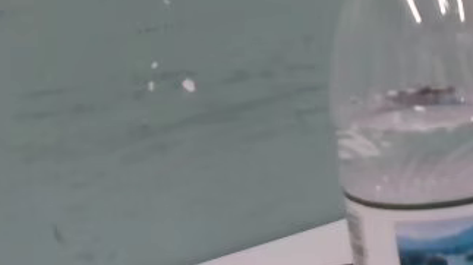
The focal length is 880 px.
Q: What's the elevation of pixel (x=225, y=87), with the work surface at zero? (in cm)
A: 11.4 centimeters
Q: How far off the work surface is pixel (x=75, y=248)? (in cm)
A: 3.3 centimeters
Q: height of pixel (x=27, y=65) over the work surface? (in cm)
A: 15.6 centimeters
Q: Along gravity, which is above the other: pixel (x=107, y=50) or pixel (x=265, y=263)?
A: Pixel (x=107, y=50)
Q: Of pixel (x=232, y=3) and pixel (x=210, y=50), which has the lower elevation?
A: Pixel (x=210, y=50)
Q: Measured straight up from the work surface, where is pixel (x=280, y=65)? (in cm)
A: 12.1 centimeters
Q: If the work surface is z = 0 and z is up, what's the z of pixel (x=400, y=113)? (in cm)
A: 16.2 centimeters
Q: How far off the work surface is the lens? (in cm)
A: 23.3 centimeters
